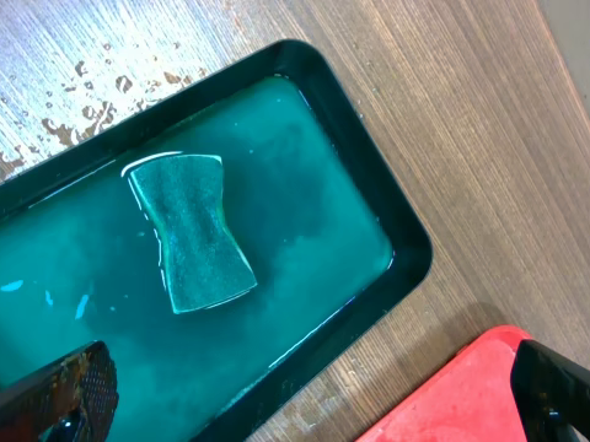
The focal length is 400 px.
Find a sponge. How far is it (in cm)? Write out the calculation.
Pixel: (175, 182)
Opposite edges: (170, 155), (219, 303)
Apparent size = sqrt((219 - 170)^2 + (303 - 155)^2) = 156 px
Actual size ≈ 9.1 cm
Distance from the camera = focal length * actual size / apparent size = 400 * 9.1 / 156 = 23.3 cm
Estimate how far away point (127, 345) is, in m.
0.242
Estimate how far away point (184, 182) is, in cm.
23.4
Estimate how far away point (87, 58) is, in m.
0.246
